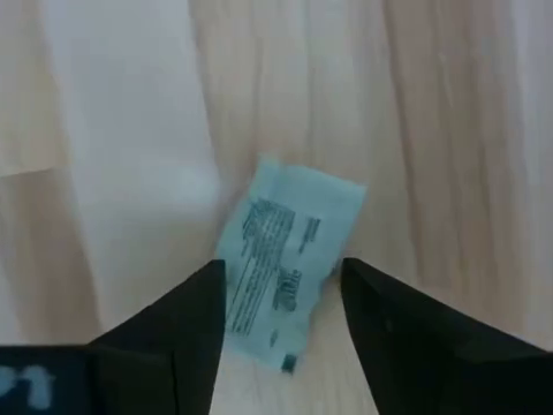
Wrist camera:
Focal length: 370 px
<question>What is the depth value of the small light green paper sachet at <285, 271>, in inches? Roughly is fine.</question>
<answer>About 4 inches.</answer>
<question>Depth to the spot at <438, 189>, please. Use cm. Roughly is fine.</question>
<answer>About 11 centimeters.</answer>
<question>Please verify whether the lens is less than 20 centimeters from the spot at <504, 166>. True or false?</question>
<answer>True.</answer>
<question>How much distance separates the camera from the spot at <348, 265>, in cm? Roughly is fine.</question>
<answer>About 10 centimeters.</answer>
